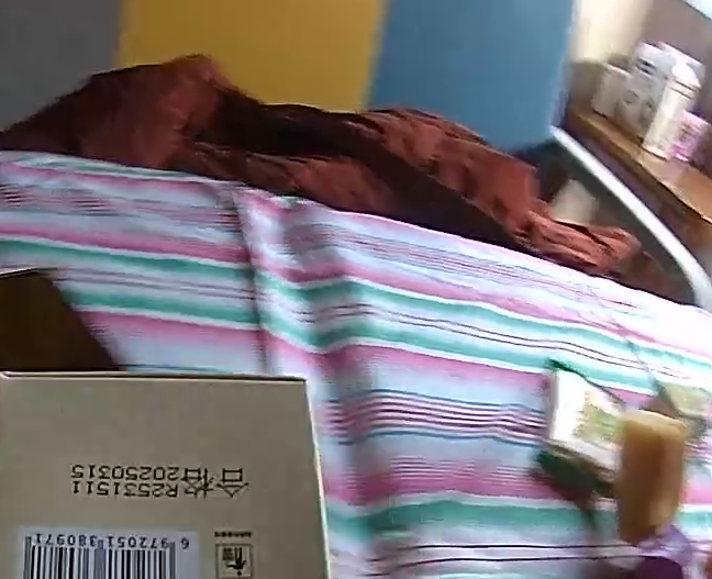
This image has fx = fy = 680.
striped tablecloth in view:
yes
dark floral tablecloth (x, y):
no dark floral tablecloth in this image
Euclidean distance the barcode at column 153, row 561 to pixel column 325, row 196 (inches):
22.3
